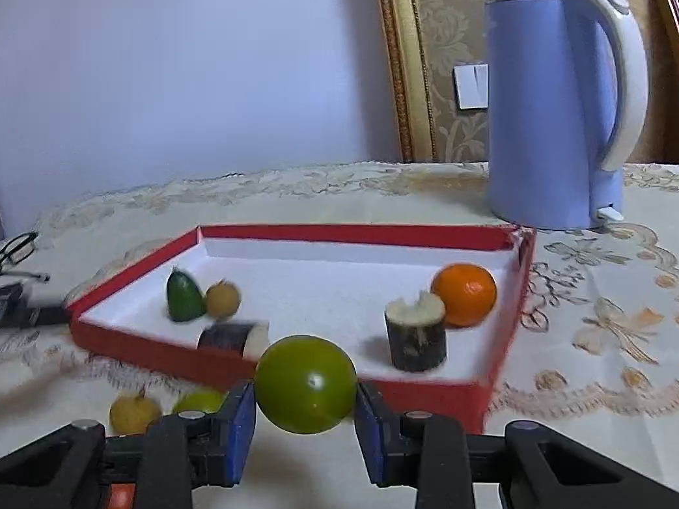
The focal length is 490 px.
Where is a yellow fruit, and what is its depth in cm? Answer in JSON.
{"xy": [133, 413], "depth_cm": 24.3}
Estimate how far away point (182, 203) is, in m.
0.726
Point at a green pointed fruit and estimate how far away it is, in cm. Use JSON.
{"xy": [184, 295], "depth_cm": 36.3}
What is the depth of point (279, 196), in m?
0.655
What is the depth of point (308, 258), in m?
0.434
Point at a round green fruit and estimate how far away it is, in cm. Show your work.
Location: (306, 383)
Edges: (297, 433), (313, 335)
Size in the image = √((313 − 297)² + (433 − 335)²) = 99 px
Actual size ≈ 2.8 cm
Depth = focal length × actual size / size in the image = 490 × 2.8 / 99 = 13.9 cm
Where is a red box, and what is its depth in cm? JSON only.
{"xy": [348, 232], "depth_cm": 41.2}
